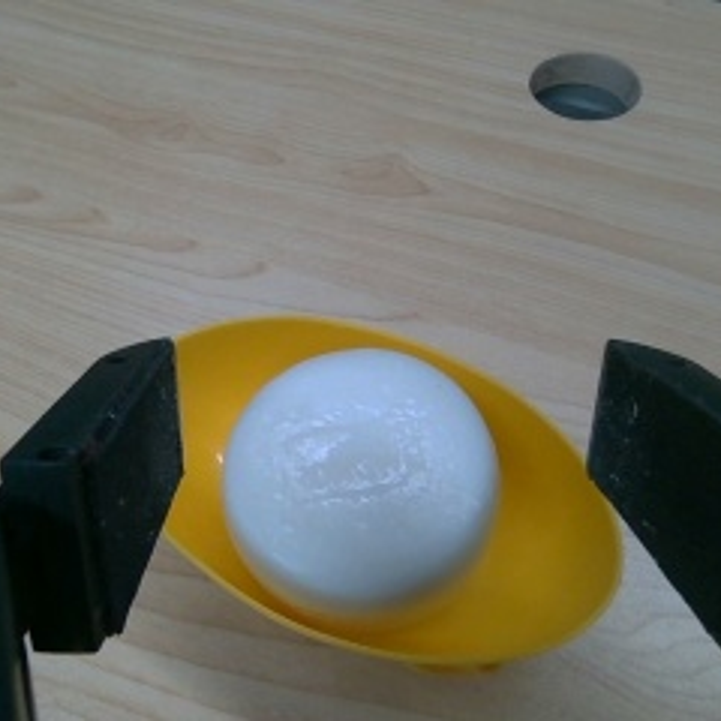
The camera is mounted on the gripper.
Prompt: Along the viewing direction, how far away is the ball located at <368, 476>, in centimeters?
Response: Roughly 14.6 cm

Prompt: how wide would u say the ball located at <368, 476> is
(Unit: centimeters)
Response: Roughly 6.1 cm

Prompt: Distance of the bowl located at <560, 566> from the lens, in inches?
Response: Roughly 6.0 in

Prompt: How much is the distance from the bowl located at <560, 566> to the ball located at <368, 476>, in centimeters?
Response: Roughly 5.0 cm

